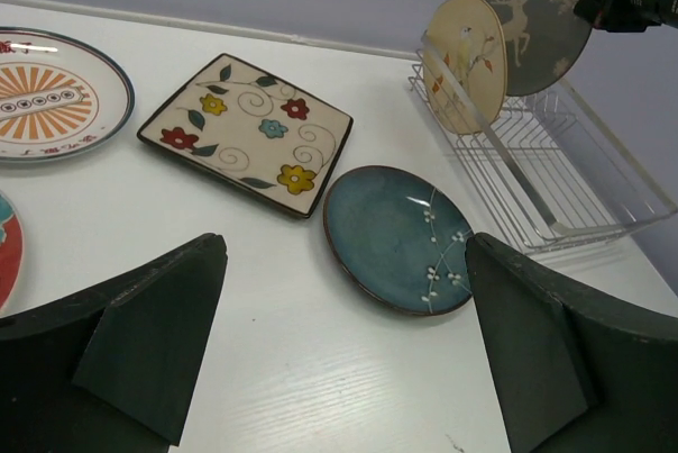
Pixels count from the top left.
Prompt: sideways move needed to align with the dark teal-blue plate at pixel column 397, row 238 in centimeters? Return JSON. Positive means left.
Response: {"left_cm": -5.0}

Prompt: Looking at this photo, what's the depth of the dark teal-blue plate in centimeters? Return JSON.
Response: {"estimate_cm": 54.3}

